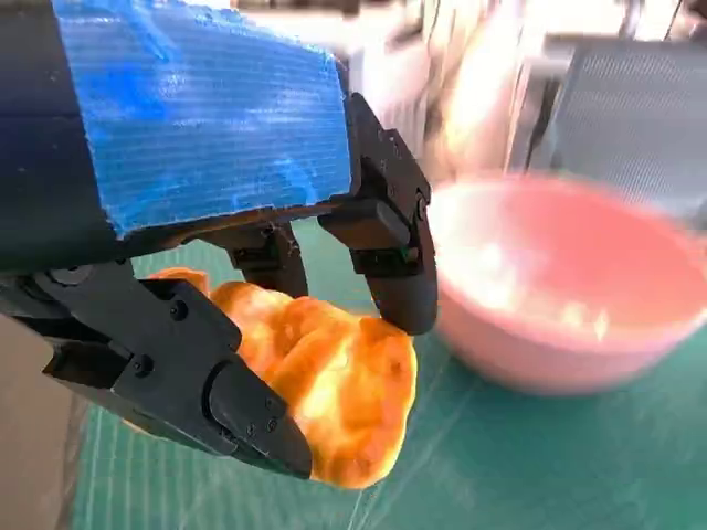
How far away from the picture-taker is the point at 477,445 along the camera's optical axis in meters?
0.28

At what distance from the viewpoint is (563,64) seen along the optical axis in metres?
1.09

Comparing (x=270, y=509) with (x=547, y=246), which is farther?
(x=547, y=246)

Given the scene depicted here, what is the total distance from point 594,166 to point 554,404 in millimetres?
951

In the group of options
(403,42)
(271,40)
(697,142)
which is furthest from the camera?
(403,42)

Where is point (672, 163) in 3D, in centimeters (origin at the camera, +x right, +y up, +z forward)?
(74.3, 24.1, 99.5)

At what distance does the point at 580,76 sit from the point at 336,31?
0.72 meters

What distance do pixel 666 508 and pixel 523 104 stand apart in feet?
3.99

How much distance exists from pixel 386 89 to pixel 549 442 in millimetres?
1694

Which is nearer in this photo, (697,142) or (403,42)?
(697,142)

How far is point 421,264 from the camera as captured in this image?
0.12 metres

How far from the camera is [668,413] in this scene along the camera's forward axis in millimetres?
300

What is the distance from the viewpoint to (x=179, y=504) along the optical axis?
0.25m

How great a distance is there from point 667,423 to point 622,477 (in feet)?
0.21

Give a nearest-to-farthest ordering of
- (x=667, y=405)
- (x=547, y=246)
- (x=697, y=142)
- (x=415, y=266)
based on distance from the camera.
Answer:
1. (x=415, y=266)
2. (x=667, y=405)
3. (x=547, y=246)
4. (x=697, y=142)

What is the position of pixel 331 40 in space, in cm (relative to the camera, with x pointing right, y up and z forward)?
(-5.9, 66.4, 125.8)

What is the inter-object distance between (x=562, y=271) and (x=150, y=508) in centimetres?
36.0

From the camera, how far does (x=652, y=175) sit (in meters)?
1.02

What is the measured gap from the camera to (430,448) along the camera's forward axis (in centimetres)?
27.6

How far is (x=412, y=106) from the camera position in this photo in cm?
209.2

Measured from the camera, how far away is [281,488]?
10.01 inches

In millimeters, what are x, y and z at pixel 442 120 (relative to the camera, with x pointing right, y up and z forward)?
(625, 1018, 2995)

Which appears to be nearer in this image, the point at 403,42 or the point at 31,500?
the point at 31,500
